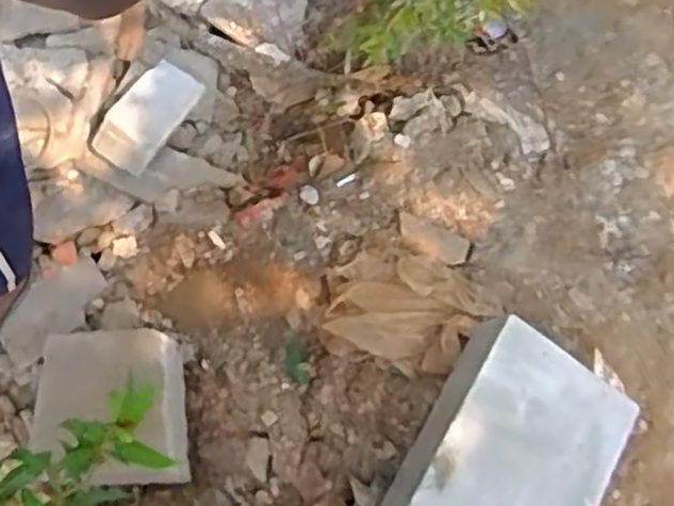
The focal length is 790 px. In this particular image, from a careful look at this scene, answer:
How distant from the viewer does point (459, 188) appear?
1.303 m

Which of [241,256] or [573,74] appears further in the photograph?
[573,74]

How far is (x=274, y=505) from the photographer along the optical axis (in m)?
1.080

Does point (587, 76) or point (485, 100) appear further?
point (587, 76)

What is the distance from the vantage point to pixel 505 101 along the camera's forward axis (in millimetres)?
1437

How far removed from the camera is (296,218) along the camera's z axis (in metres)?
1.297

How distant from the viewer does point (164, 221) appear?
1320mm

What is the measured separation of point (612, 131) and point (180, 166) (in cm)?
77.3

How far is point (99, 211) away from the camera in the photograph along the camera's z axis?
4.356 ft

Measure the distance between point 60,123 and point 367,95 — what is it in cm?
55.0

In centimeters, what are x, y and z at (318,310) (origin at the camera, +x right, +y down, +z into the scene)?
(-3.1, 8.7, 123.1)

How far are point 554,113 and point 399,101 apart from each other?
0.300 meters

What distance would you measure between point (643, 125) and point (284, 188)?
2.155 ft

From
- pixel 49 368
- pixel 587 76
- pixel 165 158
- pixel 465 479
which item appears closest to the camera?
pixel 465 479

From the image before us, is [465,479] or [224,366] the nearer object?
[465,479]

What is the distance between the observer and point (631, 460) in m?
1.240

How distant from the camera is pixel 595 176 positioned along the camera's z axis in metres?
1.414

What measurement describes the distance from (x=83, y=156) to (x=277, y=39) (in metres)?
0.466

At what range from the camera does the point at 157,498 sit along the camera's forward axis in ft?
3.563

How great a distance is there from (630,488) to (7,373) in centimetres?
94.1

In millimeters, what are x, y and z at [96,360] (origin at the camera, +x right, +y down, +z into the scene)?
(-349, 156, 1120)

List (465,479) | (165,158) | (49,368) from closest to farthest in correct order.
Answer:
(465,479)
(49,368)
(165,158)

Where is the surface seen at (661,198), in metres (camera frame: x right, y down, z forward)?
(0.537, -0.096, 1.425)
